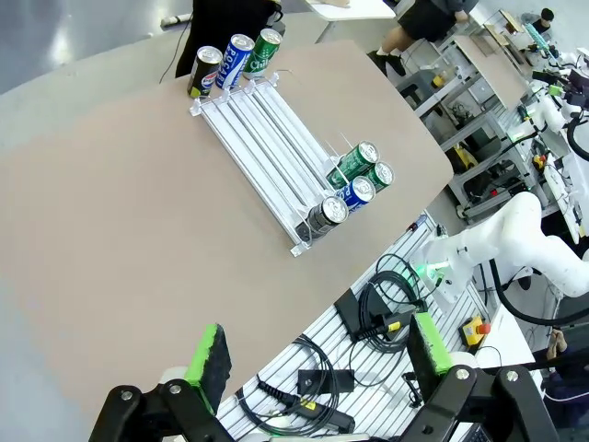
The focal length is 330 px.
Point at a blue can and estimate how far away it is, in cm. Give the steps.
Pixel: (359, 192)
Edge pixels: (349, 182), (364, 203)
Apparent size = √((364 − 349)² + (203 − 182)²) = 26 px
Physical size ≈ 4.6 cm
Depth = focal length × physical size ÷ apparent size = 330 × 4.6 ÷ 26 = 58.4 cm
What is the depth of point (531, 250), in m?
0.673
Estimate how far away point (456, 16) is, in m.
2.001
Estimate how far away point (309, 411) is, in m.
0.669
